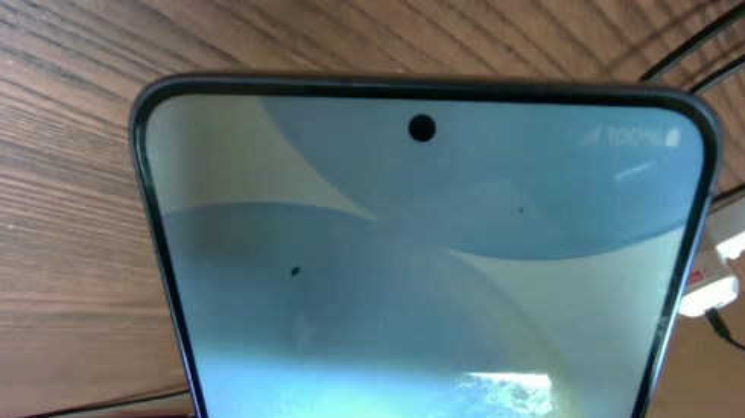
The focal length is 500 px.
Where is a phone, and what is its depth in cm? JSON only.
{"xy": [427, 234], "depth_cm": 7.0}
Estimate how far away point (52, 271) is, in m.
0.206
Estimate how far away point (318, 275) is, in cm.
7.3
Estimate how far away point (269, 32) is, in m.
0.138
